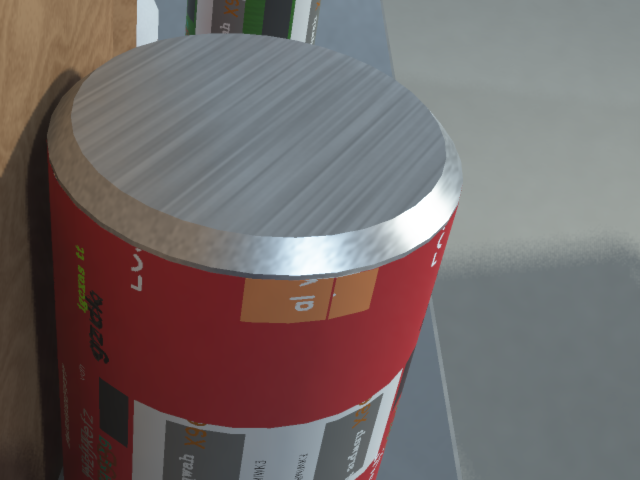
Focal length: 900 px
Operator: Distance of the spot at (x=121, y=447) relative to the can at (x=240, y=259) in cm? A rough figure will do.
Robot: 5 cm
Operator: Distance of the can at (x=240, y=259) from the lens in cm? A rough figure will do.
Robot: 13 cm
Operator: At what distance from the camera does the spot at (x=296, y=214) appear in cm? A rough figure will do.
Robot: 14 cm
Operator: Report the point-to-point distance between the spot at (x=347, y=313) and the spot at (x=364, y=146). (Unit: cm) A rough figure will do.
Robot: 3 cm
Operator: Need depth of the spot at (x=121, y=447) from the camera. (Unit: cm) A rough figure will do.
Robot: 17 cm
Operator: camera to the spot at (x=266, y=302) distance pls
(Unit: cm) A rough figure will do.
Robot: 14 cm
